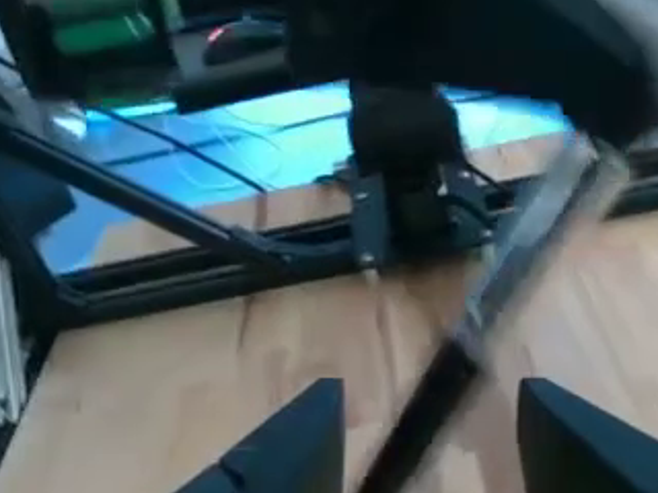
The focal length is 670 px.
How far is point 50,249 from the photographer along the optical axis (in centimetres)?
64.5

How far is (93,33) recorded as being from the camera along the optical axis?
14.9cm

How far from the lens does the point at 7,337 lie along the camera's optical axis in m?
0.592

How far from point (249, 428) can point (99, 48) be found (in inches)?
15.14

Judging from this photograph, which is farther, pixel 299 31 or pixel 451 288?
pixel 451 288

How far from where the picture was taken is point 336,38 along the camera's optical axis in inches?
5.76

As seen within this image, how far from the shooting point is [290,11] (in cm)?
14.2

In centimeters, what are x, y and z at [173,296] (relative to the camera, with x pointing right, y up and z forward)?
(-14.4, -4.8, 63.6)

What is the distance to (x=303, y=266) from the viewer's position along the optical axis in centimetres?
62.0

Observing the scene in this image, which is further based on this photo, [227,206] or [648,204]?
[227,206]

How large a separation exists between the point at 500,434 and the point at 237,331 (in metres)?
0.254

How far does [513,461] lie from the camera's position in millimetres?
414

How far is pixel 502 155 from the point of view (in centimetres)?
71.6

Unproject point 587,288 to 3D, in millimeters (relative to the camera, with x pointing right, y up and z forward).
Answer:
(211, -34, 528)

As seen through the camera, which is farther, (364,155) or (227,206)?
(227,206)

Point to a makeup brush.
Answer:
[473,337]

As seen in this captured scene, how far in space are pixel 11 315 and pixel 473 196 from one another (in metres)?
0.422

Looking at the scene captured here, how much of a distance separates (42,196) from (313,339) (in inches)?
11.31
